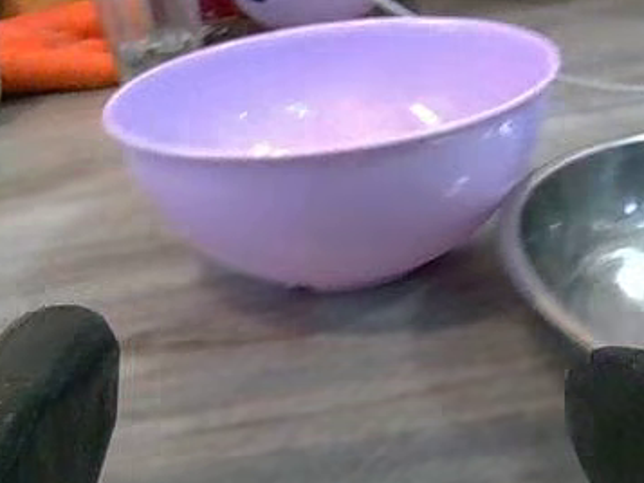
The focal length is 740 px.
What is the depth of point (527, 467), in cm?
16.8
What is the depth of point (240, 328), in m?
0.23
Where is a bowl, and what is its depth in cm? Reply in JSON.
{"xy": [327, 157], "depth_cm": 17.7}
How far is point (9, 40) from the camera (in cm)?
52.8
